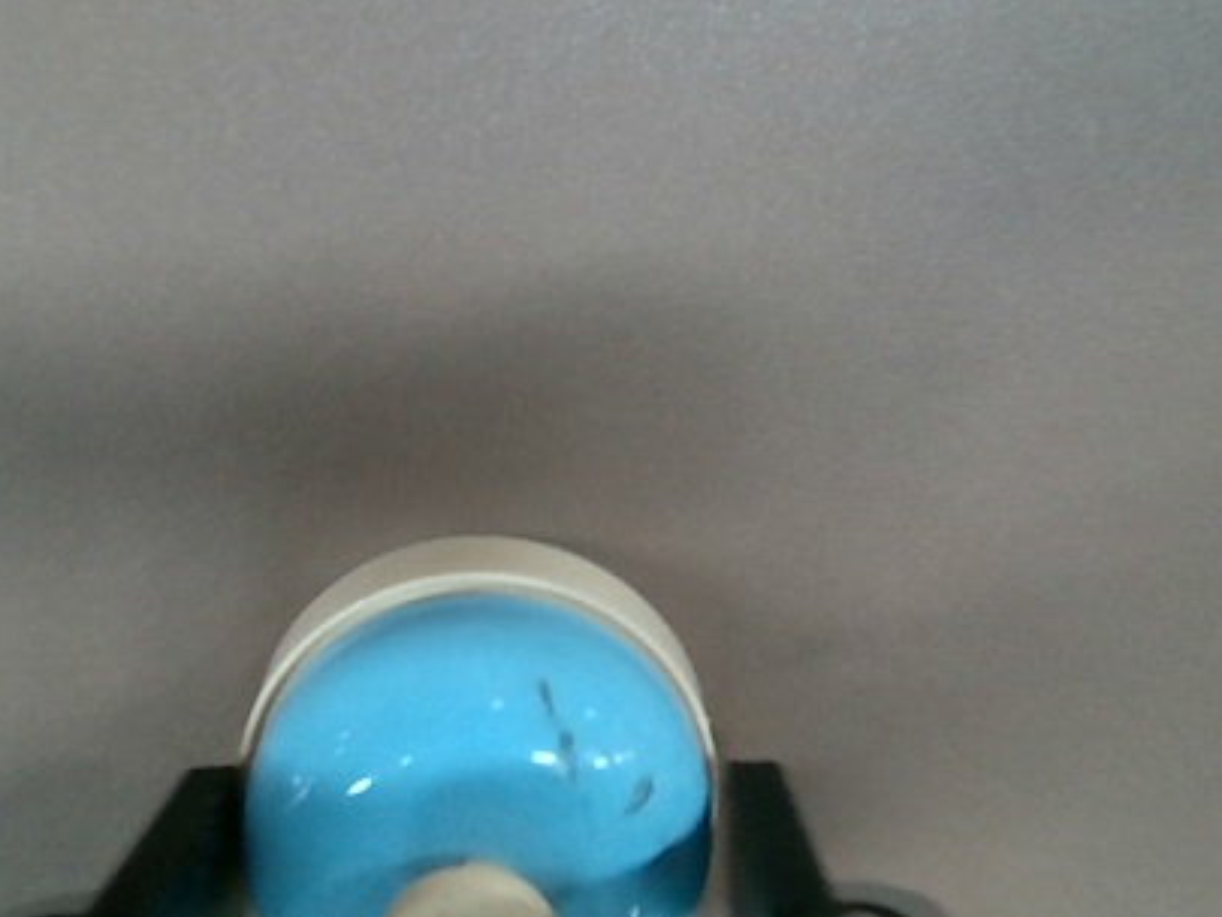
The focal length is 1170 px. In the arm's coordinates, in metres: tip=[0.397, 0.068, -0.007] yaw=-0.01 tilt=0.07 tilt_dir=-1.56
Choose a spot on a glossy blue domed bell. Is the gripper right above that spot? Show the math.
Glossy blue domed bell: pixel (481, 818)
Going straight down, the gripper lands at: (482, 812)
Offset right in the picture ≈ 0.003 m
Offset up in the picture ≈ 0.021 m
Picture right, in the arm's axes = (cos(yaw), sin(yaw)) = (cos(-0.01), sin(-0.01)) = (1.000, -0.010)
Picture up, in the arm's axes = (-sin(yaw), cos(yaw)) = (0.010, 1.000)
Move = offset right × picture right + offset up × picture up = 0.003 × (1.000, -0.010) + 0.021 × (0.010, 1.000) = (0.003, 0.021) m
New position = tip + move = (0.397, 0.068) + (0.003, 0.021) = (0.400, 0.089) m
Distance to move = √(0.003² + 0.021²) = 0.021 m
Lined up (within 0.02 m)? 0.021 ≥ 0.02, so no
